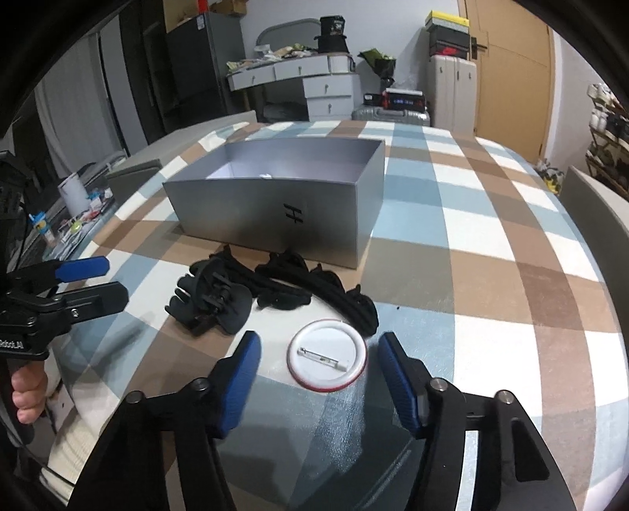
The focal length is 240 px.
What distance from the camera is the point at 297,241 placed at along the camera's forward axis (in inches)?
6.58

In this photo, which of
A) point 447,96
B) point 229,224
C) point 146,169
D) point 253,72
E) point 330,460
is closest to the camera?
point 330,460

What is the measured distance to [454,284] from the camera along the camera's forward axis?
0.484 ft

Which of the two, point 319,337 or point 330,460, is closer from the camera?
point 330,460

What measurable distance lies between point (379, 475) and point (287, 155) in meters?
0.262

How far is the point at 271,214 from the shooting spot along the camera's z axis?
15.7 centimetres

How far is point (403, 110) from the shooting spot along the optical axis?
1.103 m

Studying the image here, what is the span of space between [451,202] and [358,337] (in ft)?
0.597

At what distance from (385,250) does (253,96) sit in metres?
2.241

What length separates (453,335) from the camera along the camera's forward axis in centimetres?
12.3

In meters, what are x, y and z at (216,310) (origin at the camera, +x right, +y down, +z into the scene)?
(-0.060, 0.022, 0.128)

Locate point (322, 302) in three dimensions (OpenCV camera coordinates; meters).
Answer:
(0.001, 0.018, 0.149)

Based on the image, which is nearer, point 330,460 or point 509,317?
point 330,460

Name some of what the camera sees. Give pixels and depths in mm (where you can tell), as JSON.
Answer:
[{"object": "checked cloth", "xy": [472, 275], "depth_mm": 151}, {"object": "white cup", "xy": [72, 194]}, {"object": "round white badge", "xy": [326, 355], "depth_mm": 122}, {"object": "open silver box", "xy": [256, 208], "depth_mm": 159}]

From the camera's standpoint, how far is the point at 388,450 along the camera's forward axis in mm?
86

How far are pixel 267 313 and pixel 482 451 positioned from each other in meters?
0.135

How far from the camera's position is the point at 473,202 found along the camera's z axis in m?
0.216

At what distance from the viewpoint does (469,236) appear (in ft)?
0.589
